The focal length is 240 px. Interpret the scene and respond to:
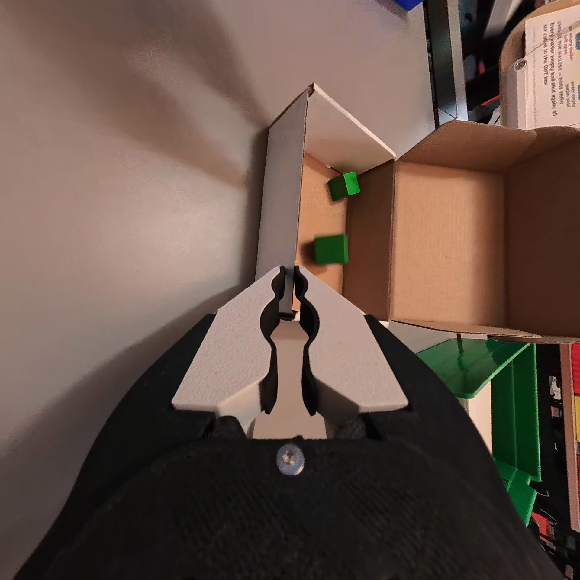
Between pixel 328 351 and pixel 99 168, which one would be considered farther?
pixel 99 168

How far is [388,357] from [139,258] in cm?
14.2

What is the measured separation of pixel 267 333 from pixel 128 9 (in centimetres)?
20.4

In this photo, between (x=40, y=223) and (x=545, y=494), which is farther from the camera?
(x=545, y=494)

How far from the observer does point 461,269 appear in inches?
8.44

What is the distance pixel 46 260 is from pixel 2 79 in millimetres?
83

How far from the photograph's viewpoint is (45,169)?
119 millimetres

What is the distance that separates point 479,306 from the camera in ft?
0.699

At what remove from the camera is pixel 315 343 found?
0.268 feet

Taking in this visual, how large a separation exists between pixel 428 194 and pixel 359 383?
0.213 meters

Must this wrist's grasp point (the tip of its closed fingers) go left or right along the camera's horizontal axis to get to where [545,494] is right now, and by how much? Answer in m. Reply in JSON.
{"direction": "right", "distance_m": 1.725}

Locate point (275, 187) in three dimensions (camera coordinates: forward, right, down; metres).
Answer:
(0.176, -0.010, -0.074)

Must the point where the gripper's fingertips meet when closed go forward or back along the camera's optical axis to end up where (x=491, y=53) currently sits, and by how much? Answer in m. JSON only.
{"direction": "forward", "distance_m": 1.202}

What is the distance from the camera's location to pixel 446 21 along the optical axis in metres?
0.443

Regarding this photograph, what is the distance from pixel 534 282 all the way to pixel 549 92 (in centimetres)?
30.7

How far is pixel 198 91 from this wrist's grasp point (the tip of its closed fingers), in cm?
13.7

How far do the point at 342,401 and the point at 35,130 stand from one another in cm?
18.0

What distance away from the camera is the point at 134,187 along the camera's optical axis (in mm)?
141

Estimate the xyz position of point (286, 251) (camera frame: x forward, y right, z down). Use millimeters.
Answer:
(154, -2, -24)

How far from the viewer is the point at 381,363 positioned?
0.246 feet

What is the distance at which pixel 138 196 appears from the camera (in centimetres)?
14.3

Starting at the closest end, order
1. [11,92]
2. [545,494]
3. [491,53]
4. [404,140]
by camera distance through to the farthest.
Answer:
1. [11,92]
2. [404,140]
3. [491,53]
4. [545,494]

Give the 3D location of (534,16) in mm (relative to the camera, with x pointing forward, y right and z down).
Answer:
(313, 315, -351)

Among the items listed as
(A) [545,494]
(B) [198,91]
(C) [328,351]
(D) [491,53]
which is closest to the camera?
(C) [328,351]

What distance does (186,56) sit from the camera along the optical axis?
0.161m

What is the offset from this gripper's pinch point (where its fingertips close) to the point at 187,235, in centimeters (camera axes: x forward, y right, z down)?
(0.7, -6.7, -2.2)
